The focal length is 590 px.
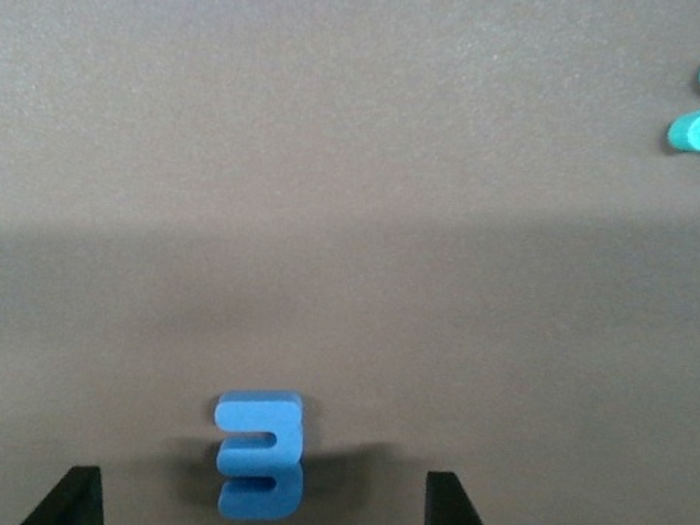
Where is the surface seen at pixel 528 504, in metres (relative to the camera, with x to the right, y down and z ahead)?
(0.053, 0.073, 0.179)

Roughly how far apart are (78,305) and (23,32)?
0.07 metres

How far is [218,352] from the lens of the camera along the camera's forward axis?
0.16 meters

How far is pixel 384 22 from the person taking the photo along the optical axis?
0.15m

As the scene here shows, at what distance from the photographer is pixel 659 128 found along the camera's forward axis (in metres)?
0.16

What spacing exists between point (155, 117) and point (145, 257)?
0.04 meters

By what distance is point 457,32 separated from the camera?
6.03 inches

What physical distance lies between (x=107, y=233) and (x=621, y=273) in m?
0.14

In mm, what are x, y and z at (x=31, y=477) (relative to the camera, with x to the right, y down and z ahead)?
(-95, 64, 165)

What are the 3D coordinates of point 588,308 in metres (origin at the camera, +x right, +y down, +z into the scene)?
(0.066, 0.013, 0.169)

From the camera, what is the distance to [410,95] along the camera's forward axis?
15.5cm

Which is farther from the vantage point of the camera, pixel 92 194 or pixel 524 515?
pixel 524 515

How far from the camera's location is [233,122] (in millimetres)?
152

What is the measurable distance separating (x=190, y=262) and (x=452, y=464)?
96mm

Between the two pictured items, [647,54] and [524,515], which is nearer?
[647,54]

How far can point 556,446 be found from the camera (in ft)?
0.58

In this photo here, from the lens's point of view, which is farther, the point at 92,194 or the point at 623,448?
the point at 623,448

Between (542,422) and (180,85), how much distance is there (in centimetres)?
13.7

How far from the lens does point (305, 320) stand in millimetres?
163

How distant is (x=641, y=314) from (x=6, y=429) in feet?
0.60

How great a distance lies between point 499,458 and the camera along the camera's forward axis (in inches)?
6.91
